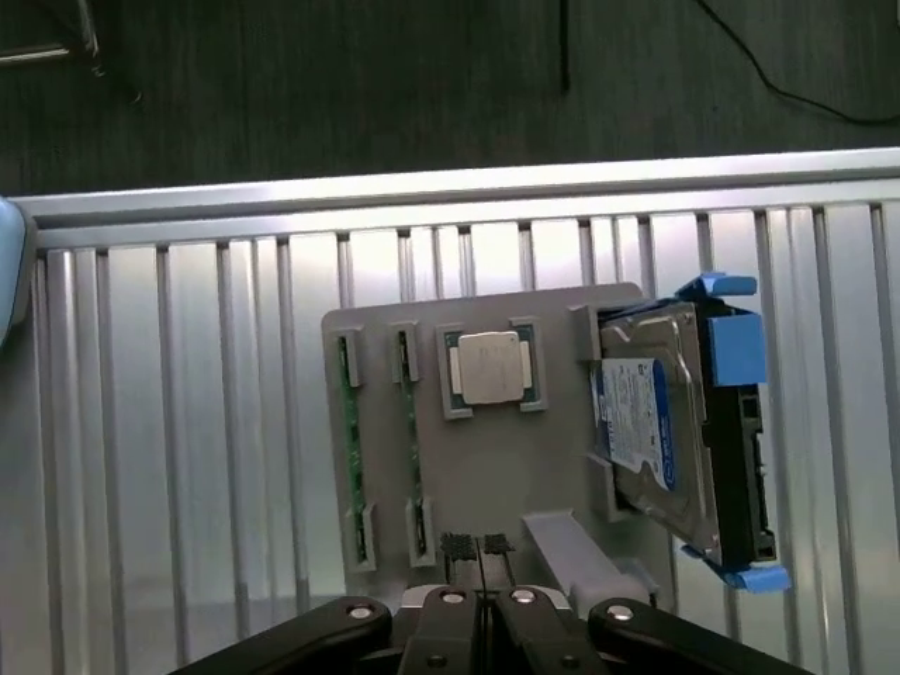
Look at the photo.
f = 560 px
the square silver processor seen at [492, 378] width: 39 millimeters
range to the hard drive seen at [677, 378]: 226 millimeters
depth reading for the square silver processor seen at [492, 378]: 341 millimeters
